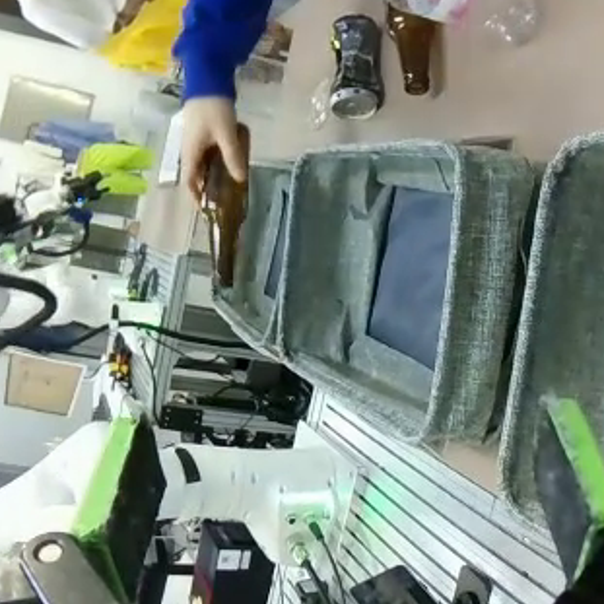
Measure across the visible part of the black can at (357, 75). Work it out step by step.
Actual size ≈ 13.2 cm
Edge pixels: (357, 14), (357, 119)
Apparent size = 119 - 14 = 105 px
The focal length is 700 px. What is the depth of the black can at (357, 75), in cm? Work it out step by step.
Depth = focal length * actual size / apparent size = 700 * 13.2 / 105 = 88.0 cm
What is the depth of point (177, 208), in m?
2.469
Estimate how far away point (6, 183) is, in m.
0.950
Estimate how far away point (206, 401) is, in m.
2.539
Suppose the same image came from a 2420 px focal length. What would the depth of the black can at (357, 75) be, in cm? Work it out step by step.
Depth = focal length * actual size / apparent size = 2420 * 13.2 / 105 = 304.2 cm
